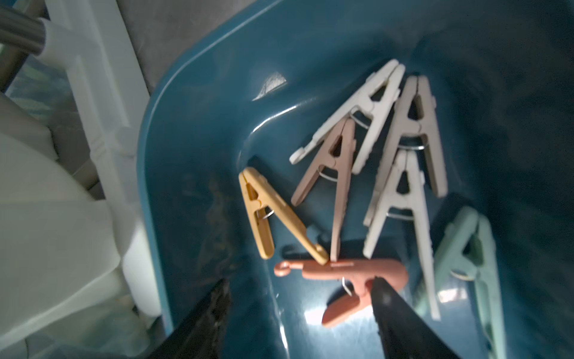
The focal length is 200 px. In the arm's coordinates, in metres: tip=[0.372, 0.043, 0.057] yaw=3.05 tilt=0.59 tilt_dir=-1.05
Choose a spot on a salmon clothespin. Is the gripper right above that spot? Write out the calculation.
Salmon clothespin: at (351, 274)
Going straight down, the gripper lands at: (316, 261)
Offset right in the picture ~ 0.021 m
Offset up in the picture ~ -0.004 m
Picture right, in the arm's axes = (cos(yaw), sin(yaw)) = (cos(3.05), sin(3.05)) = (-0.996, 0.091)
Picture up, in the arm's axes = (-sin(yaw), cos(yaw)) = (-0.091, -0.996)
Move = offset right * picture right + offset up * picture up = 0.021 * (-0.996, 0.091) + (-0.004) * (-0.091, -0.996) = (-0.021, 0.006) m
Target = tip + move = (0.372, 0.043) + (-0.021, 0.006) = (0.351, 0.049) m
Distance to move = sqrt((-0.021)**2 + 0.006**2) = 0.022 m
Lined up (within 0.02 m)? 0.022 >= 0.02, so no
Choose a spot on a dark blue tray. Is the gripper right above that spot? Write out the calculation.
Dark blue tray: at (192, 130)
Going straight down, the gripper lands at: (316, 261)
Offset right in the picture ~ -0.063 m
Offset up in the picture ~ 0.075 m
Picture right, in the arm's axes = (cos(yaw), sin(yaw)) = (cos(3.05), sin(3.05)) = (-0.996, 0.091)
Picture up, in the arm's axes = (-sin(yaw), cos(yaw)) = (-0.091, -0.996)
Move = offset right * picture right + offset up * picture up = -0.063 * (-0.996, 0.091) + 0.075 * (-0.091, -0.996) = (0.056, -0.080) m
Target = tip + move = (0.372, 0.043) + (0.056, -0.080) = (0.428, -0.037) m
Distance to move = sqrt(0.056**2 + (-0.080)**2) = 0.098 m
Lined up (within 0.02 m)? 0.098 >= 0.02, so no
